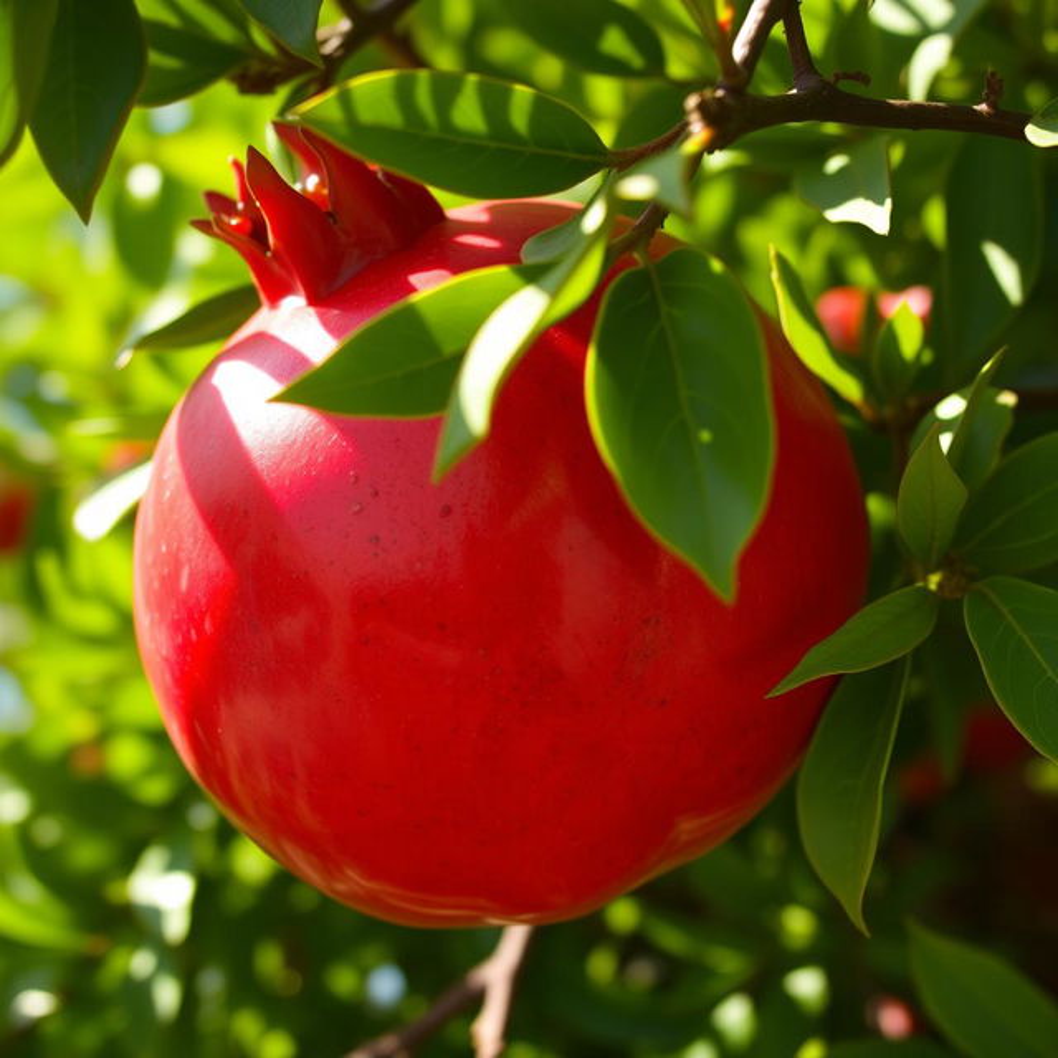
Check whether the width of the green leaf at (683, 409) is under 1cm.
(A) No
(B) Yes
(A) No
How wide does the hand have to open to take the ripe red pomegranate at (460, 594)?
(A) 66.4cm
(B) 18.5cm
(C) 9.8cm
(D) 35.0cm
(C) 9.8cm
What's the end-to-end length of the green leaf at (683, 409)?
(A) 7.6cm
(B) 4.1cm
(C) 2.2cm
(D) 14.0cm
(B) 4.1cm
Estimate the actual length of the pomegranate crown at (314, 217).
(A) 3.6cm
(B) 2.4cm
(A) 3.6cm
